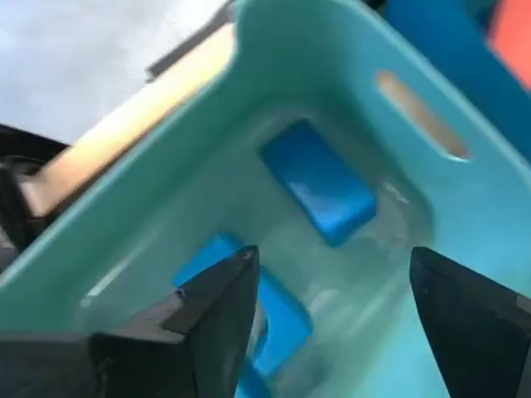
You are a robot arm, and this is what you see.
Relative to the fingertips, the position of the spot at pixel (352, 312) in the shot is lower.
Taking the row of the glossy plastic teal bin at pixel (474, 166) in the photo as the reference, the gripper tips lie below it.
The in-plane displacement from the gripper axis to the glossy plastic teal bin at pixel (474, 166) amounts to 5.3 cm to the right and 2.2 cm up.
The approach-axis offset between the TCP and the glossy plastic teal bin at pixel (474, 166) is 3.6 cm.
